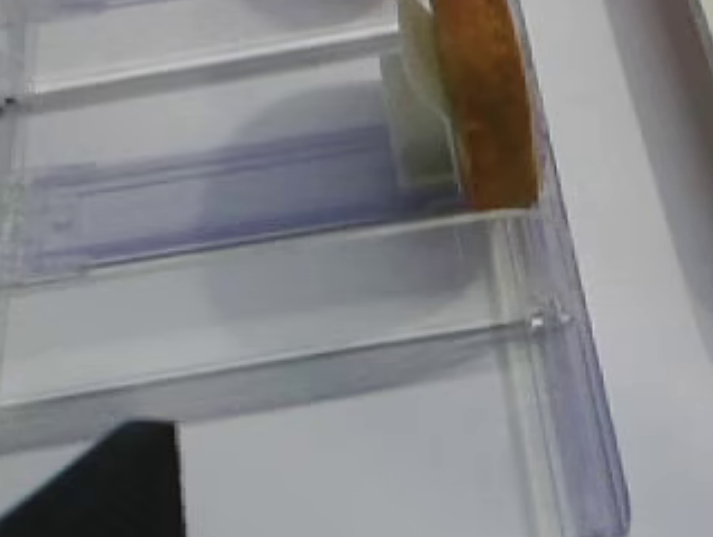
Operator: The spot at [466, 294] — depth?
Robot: 0.323 meters.
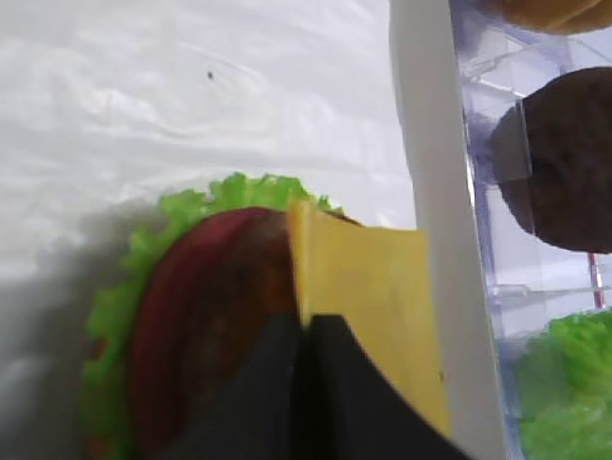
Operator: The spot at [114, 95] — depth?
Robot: 0.167 meters.
